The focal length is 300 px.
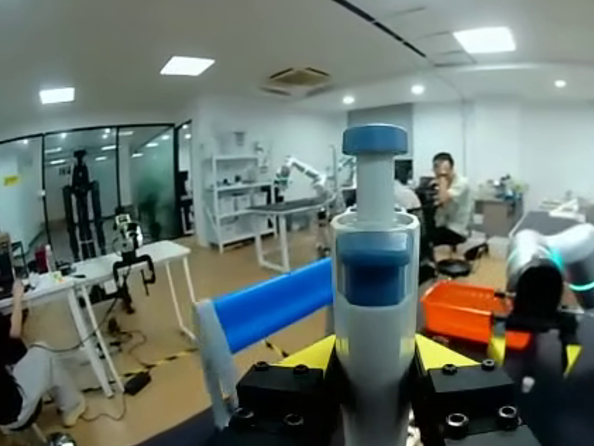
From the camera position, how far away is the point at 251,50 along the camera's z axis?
10.147ft

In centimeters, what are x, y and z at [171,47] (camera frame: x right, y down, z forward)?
(-151.6, -188.0, 270.9)

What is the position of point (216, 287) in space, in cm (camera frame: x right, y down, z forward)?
(-91.6, 69.4, 321.1)

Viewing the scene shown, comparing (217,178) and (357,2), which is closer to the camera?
(357,2)

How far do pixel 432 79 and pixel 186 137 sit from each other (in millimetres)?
4677

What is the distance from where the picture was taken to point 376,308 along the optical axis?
0.070 metres

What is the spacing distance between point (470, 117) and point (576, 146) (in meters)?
2.048

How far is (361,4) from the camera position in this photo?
6.744 ft

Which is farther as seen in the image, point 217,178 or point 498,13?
point 217,178

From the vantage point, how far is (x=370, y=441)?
0.252 ft

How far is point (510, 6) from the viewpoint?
5.039 feet

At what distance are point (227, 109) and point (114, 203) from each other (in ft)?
9.011

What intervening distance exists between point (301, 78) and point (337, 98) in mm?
1106

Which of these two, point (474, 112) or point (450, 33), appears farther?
point (474, 112)

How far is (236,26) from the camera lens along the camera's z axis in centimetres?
245.1

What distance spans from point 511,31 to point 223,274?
4.236 m

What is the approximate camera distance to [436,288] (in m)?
0.741

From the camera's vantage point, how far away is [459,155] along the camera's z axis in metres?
4.840

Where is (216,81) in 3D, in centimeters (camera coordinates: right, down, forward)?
(-133.8, -212.0, 413.8)

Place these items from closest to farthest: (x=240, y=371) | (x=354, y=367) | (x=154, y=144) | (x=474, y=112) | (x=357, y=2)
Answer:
(x=354, y=367) → (x=240, y=371) → (x=357, y=2) → (x=474, y=112) → (x=154, y=144)

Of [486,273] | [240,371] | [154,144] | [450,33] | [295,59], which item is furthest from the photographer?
[154,144]

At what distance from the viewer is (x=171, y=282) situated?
7.192 feet

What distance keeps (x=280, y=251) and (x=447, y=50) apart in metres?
3.518
